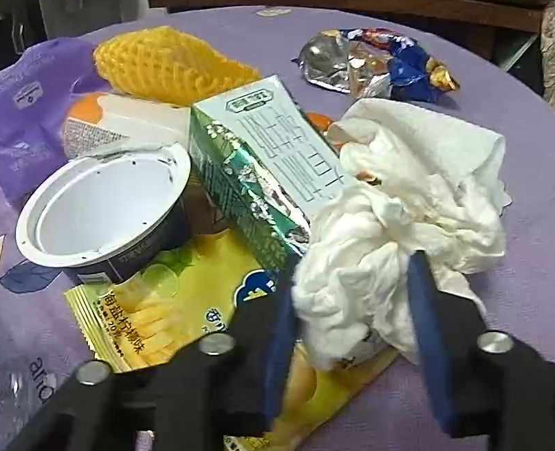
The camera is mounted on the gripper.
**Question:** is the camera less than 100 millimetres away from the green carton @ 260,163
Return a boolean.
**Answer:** false

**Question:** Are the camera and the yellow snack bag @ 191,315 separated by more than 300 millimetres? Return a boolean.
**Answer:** false

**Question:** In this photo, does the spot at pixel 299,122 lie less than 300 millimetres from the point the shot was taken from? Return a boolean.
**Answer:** true

